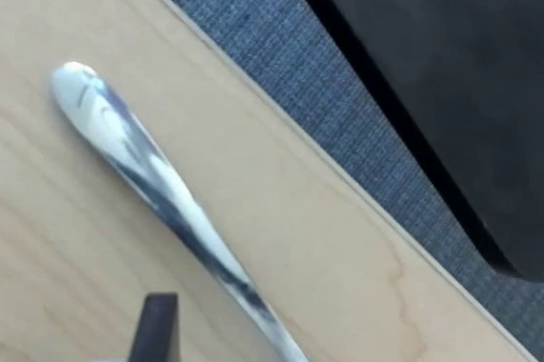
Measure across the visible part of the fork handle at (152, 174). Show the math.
Physical size ≈ 9.2 cm
Endpoints: (59, 68), (277, 316)
Size in pixels = sqrt((277 - 59)^2 + (316 - 68)^2) = 330 px
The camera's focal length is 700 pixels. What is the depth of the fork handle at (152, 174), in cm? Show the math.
Distance from the camera = focal length * physical size / size in pixels = 700 * 9.2 / 330 = 19.5 cm
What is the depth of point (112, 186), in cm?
18.7
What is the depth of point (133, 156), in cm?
18.0
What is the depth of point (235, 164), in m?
0.199
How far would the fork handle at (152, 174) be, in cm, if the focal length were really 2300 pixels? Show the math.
Distance from the camera = focal length * physical size / size in pixels = 2300 * 9.2 / 330 = 64.1 cm
